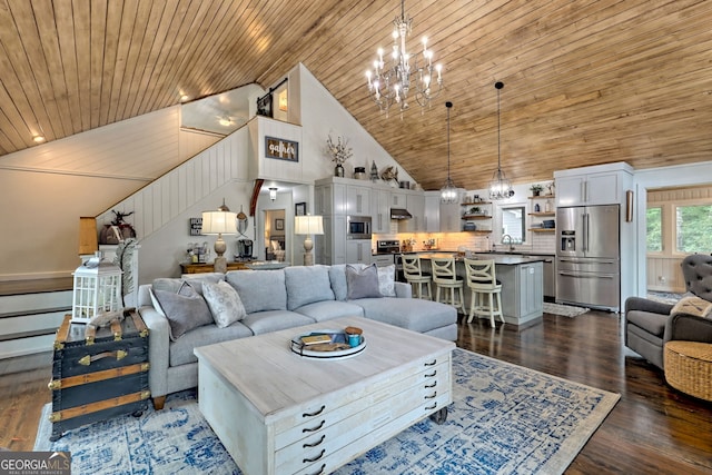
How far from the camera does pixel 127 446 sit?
2125 millimetres

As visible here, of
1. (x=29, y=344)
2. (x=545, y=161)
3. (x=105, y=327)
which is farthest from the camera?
(x=545, y=161)

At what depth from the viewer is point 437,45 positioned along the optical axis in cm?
519

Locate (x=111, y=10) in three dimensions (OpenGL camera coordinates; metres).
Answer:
(-2.15, 2.00, -2.93)

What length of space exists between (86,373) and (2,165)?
5.53 metres

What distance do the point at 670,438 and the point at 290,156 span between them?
20.3ft

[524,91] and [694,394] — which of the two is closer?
[694,394]

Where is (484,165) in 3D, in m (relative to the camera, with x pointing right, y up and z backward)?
(2.84, 1.60, -7.35)

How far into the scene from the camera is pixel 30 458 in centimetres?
119

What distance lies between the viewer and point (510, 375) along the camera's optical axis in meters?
3.17

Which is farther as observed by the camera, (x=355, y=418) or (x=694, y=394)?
(x=694, y=394)

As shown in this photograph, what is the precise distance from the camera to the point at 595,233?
6109 millimetres

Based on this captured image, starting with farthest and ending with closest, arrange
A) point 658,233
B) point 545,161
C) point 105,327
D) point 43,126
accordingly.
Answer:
point 658,233, point 545,161, point 43,126, point 105,327

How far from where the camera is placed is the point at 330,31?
5727 mm

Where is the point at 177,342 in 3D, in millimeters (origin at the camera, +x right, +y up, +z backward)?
(-1452, -850, -2705)

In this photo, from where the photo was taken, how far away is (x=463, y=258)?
5.45m

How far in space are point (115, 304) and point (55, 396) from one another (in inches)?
33.1

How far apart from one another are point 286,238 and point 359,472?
604cm

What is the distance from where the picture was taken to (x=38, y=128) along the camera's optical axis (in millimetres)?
5004

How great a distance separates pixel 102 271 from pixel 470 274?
14.8 feet

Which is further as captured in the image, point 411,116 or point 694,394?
point 411,116

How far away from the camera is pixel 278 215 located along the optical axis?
789 cm

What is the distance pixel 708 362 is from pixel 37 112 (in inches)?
303
